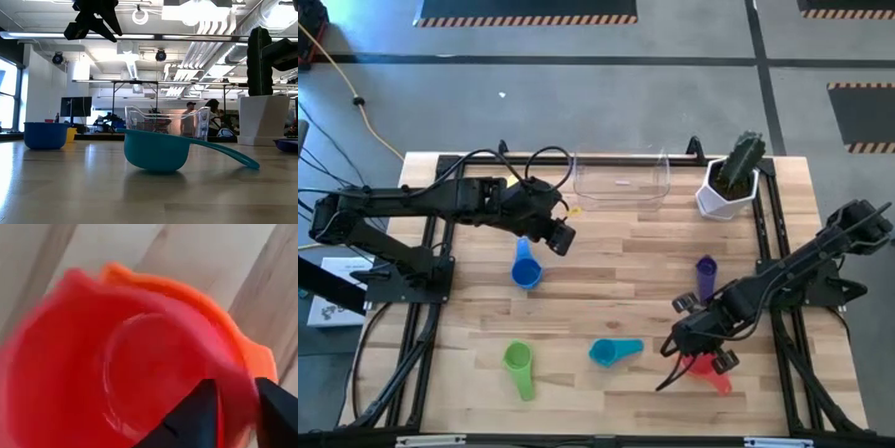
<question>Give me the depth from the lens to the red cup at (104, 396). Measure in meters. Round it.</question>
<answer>about 0.16 m</answer>
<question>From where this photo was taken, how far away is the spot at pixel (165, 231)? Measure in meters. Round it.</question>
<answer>about 0.17 m</answer>
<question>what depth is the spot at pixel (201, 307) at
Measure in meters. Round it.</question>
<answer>about 0.12 m</answer>
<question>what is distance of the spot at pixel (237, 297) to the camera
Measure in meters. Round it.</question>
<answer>about 0.17 m</answer>
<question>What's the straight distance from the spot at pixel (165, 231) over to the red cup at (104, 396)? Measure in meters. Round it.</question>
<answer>about 0.09 m</answer>
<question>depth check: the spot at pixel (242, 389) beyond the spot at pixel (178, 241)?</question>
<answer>no</answer>
